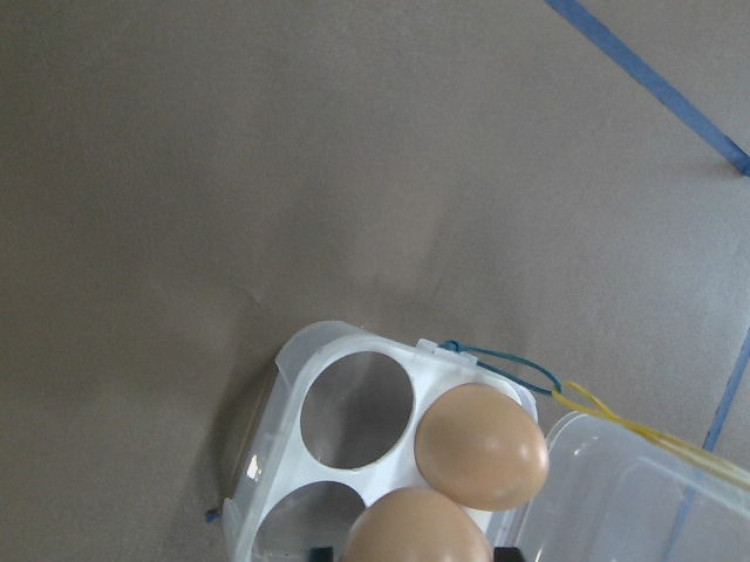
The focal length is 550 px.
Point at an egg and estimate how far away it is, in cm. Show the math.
Pixel: (481, 450)
Edge pixels: (425, 414), (541, 484)
Span in pixels = sqrt((541 - 425)**2 + (484 - 414)**2) = 135 px
Physical span ~ 4.6 cm
Distance = focal length * physical span / span in pixels = 550 * 4.6 / 135 = 18.7 cm
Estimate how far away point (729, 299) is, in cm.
31.4
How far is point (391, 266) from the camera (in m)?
0.22
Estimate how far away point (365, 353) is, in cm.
20.0
